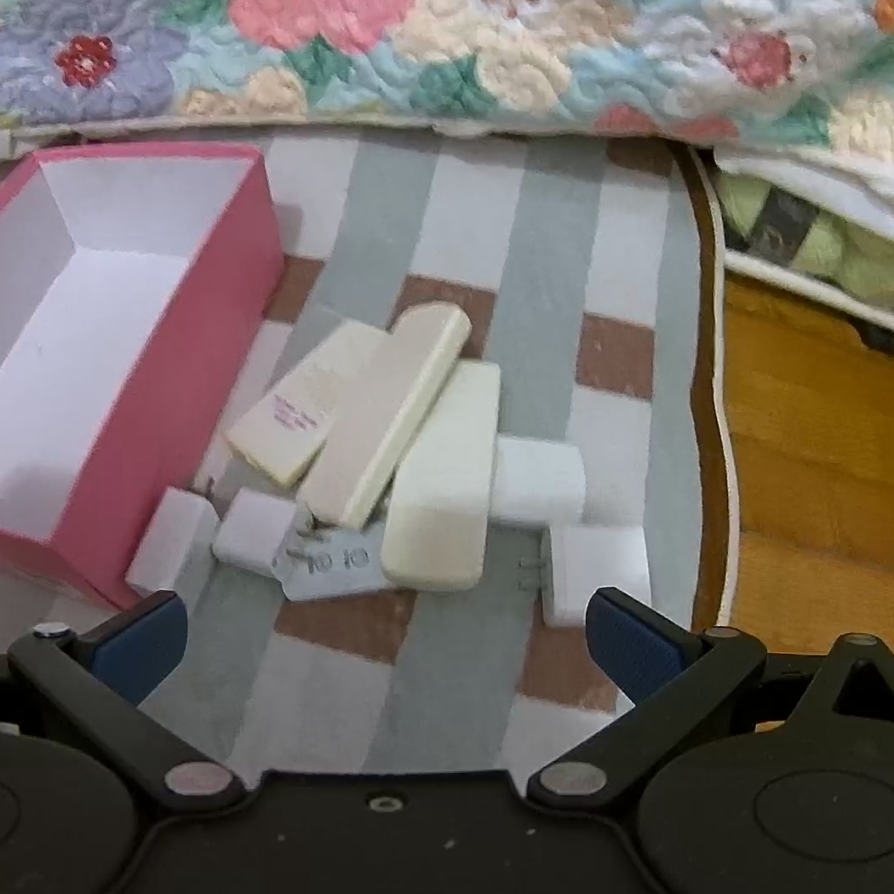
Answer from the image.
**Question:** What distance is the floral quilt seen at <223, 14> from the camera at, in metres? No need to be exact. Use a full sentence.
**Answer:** In camera coordinates, the floral quilt seen at <223, 14> has a depth of 0.37 m.

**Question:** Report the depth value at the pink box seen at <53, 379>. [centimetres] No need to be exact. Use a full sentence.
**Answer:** The pink box seen at <53, 379> sits 41 cm from the camera.

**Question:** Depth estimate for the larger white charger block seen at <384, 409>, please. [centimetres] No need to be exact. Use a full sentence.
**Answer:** Relative to the camera, the larger white charger block seen at <384, 409> sits at a depth of 34 cm.

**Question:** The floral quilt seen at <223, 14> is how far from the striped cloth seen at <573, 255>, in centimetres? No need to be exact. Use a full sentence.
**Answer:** The straight-line distance between the striped cloth seen at <573, 255> and the floral quilt seen at <223, 14> is 32 cm.

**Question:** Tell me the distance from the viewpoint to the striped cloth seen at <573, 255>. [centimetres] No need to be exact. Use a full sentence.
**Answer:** In this image, the depth of the striped cloth seen at <573, 255> is roughly 44 cm.

